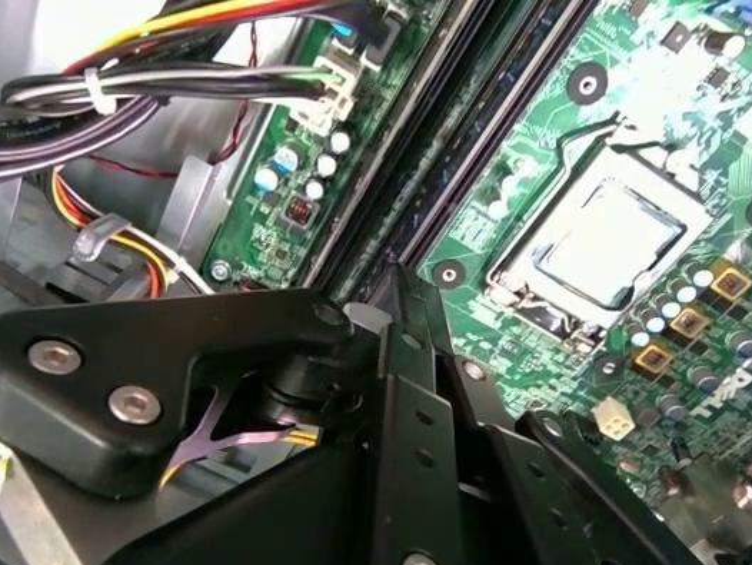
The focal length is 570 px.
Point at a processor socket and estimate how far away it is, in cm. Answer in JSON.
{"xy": [616, 220], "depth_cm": 18.6}
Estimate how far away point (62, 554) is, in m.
0.066
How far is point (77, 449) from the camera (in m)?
0.069
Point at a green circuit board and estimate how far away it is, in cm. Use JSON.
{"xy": [738, 107], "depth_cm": 16.9}
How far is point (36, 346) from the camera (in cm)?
7.5
